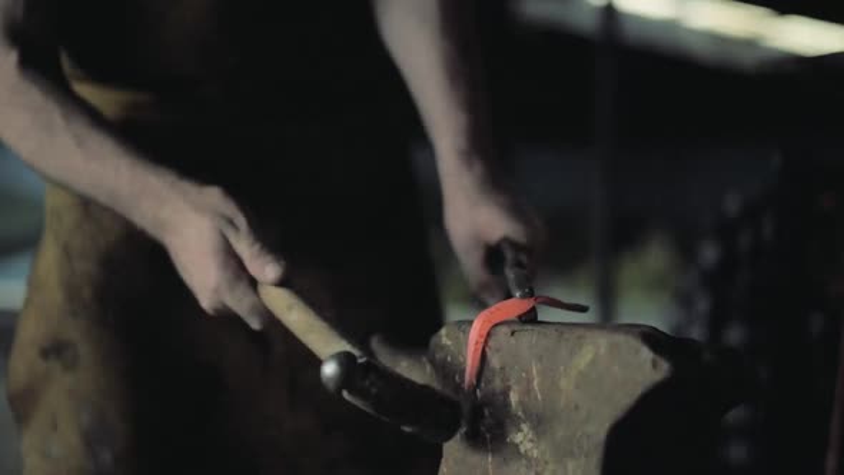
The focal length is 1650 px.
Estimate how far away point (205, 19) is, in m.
1.674
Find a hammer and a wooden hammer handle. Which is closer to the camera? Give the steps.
Hammer: at (365, 374), depth ≈ 131.3 cm
Wooden hammer handle: at (305, 322), depth ≈ 145.4 cm
Comparison: 131.3 < 145.4
Closer: hammer
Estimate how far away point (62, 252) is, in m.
1.651
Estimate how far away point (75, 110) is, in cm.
154.2
